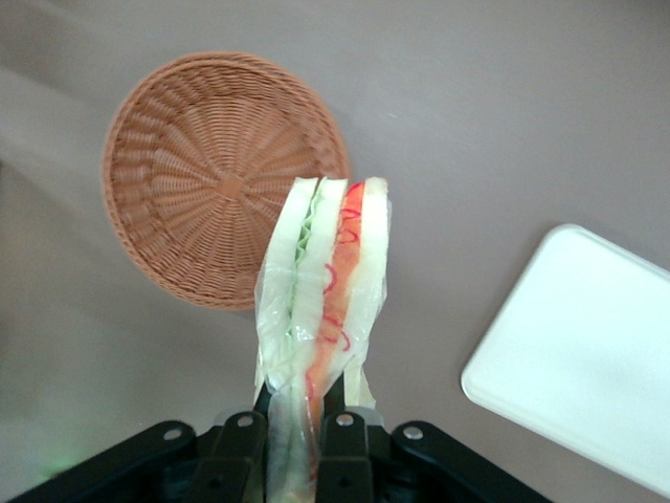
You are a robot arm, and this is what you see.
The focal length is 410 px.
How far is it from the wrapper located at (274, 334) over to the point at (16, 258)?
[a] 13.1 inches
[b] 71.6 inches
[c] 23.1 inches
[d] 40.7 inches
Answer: c
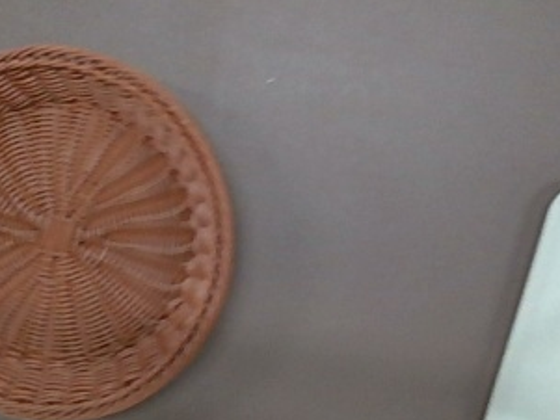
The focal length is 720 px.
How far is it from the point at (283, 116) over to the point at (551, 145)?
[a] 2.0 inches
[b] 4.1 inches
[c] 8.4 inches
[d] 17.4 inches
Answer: c
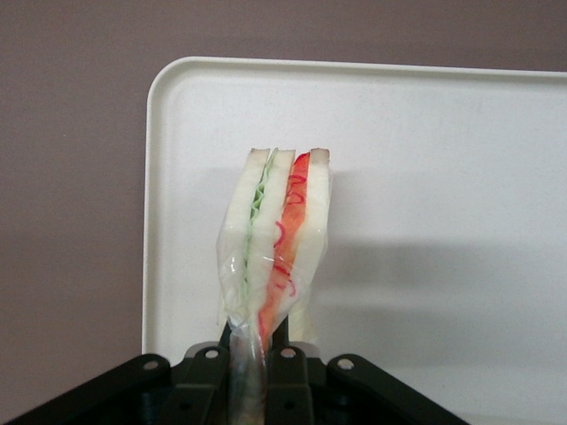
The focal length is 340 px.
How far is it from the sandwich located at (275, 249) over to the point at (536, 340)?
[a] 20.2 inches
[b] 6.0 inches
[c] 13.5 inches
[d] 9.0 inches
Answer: d
